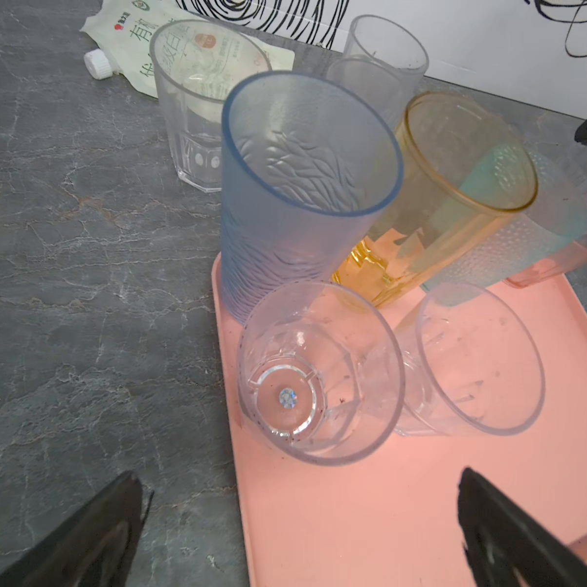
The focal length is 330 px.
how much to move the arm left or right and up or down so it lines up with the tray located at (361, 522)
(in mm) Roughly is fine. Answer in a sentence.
In the wrist camera view, aligning the jaws with the tray takes a move of 41 mm to the right and 131 mm down.

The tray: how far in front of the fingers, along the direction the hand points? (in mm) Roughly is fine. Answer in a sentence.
Moving straight along its axis, the tool tip reaches the level of the tray after 69 mm.

